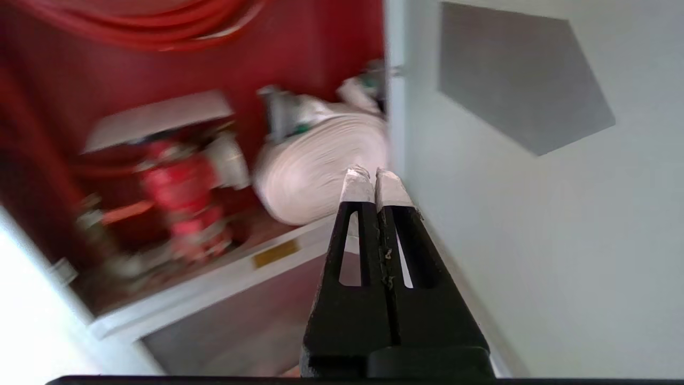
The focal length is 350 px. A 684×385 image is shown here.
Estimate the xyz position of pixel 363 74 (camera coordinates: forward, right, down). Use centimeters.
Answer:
(69.6, 4.5, -23.2)

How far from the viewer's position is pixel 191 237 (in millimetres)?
619

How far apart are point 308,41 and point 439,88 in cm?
29.1

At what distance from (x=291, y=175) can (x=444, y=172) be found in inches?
10.73

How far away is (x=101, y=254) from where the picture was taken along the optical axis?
58.0cm

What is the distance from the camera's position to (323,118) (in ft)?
2.09

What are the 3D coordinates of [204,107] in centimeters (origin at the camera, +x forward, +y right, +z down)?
(53.4, -20.8, -12.7)

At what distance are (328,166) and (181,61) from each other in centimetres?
30.9

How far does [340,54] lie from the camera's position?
703mm

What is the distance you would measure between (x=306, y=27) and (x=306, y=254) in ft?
1.43

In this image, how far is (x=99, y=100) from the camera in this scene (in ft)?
1.81

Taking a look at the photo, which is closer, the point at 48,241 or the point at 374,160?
the point at 48,241

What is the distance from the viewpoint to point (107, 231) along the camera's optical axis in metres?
0.58

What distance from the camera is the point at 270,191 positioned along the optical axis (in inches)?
25.18

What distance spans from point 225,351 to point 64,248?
35.9cm

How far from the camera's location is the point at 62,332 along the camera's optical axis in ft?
1.76

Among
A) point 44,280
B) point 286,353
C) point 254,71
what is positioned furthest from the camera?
point 286,353

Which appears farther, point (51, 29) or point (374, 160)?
point (374, 160)

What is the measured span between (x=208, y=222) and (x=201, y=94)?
0.22m

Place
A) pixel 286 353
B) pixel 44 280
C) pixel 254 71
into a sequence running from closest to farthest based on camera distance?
pixel 44 280 → pixel 254 71 → pixel 286 353

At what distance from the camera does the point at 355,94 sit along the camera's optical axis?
2.209 ft

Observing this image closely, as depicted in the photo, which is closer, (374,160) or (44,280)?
(44,280)

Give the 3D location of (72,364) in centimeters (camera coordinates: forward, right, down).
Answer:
(57.0, -44.1, 28.9)
